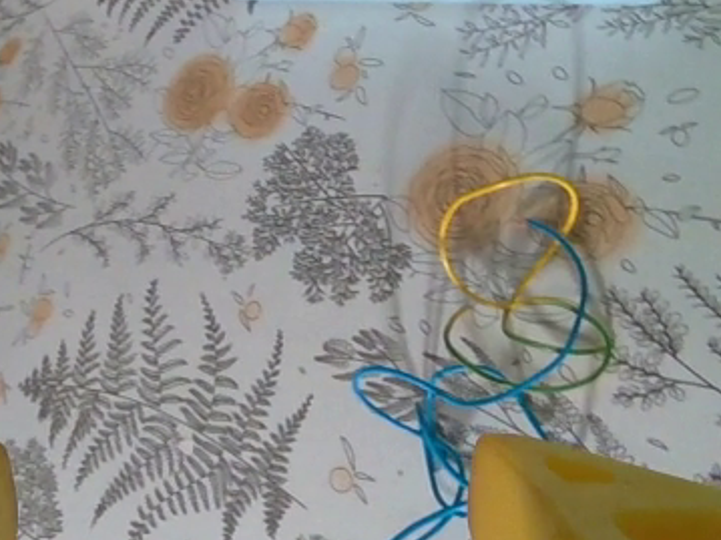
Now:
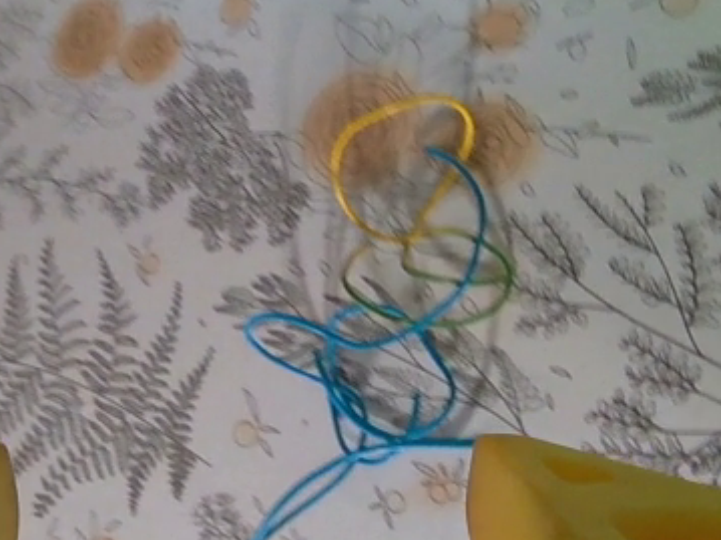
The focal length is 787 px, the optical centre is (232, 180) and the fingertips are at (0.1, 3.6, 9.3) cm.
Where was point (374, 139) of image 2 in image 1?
[478, 208]
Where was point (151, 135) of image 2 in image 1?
[258, 189]
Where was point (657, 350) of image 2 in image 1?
out of view
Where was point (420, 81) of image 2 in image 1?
[524, 156]
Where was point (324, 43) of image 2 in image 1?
[430, 114]
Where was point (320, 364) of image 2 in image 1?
[420, 417]
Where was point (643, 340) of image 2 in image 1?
out of view
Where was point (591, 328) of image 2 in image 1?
[689, 403]
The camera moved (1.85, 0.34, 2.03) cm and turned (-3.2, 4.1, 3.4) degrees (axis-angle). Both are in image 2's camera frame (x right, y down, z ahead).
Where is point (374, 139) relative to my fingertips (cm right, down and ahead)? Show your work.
In image 1: (478, 208)
Lens distortion: small
With the camera's turn undone = (478, 208) rotated by (3.2, -4.1, -3.4) degrees = (417, 151)
Shift in x = 417 - 374 = 43 px
Pixels from centre = 417 - 232 = 185 px
Depth = (focal length * move right - pixels from centre * move ahead) / shift = (787 * 1.85 - 185 * 2.03) / 43 = (1455.95 - 375.55) / 43 = 1080.4 / 43 = 25.1 cm
Right of the camera = (x - centre x) * depth / focal length = (374 - 232) * 25.1 / 787 = 4.5 cm
Down from the camera = (y - centre y) * depth / focal length = (139 - 180) * 25.1 / 787 = -1.3 cm
From the fingertips = (right, down, depth) - fingertips = (4.5, -1.3, 25.1) - (0.1, 3.6, 9.3) = (4.4, -4.9, 15.8) cm
Is that point where the fingertips would close? no
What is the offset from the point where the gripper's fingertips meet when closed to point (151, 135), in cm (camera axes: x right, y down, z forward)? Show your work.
In image 1: (258, 189)
Lens distortion: small
With the camera's turn undone = (258, 189) rotated by (3.2, -4.1, -3.4) degrees = (201, 145)
Shift in x = 201 - 151 = 50 px
Pixels from centre = 201 - 232 = -31 px
Depth = (focal length * move right - pixels from centre * move ahead) / shift = (787 * 1.85 - (-31) * 2.03) / 50 = (1455.95 - (-62.93)) / 50 = 1518.88 / 50 = 30.4 cm
Right of the camera = (x - centre x) * depth / focal length = (151 - 232) * 30.4 / 787 = -3.1 cm
Down from the camera = (y - centre y) * depth / focal length = (135 - 180) * 30.4 / 787 = -1.7 cm
From the fingertips = (right, down, depth) - fingertips = (-3.1, -1.7, 30.4) - (0.1, 3.6, 9.3) = (-3.2, -5.3, 21.1) cm
Is that point where the fingertips would close? no
